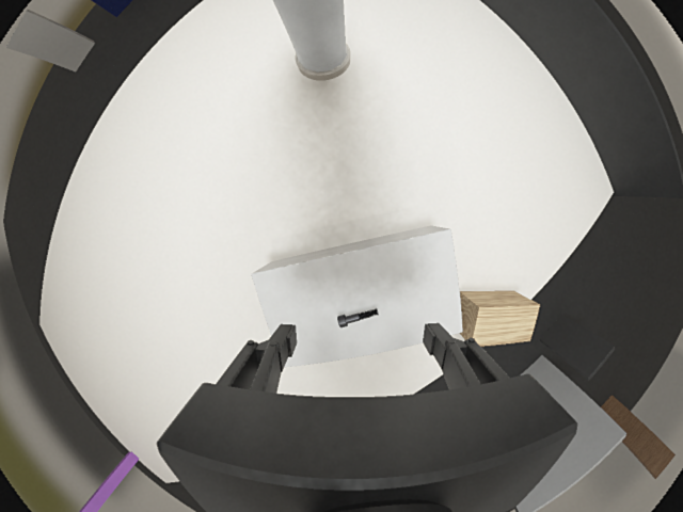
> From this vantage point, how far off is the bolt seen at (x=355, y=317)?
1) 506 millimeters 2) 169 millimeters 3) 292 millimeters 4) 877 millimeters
3) 292 millimeters
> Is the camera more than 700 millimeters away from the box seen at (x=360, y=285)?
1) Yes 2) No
2) No
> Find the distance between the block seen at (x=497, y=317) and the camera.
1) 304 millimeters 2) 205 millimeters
1) 304 millimeters
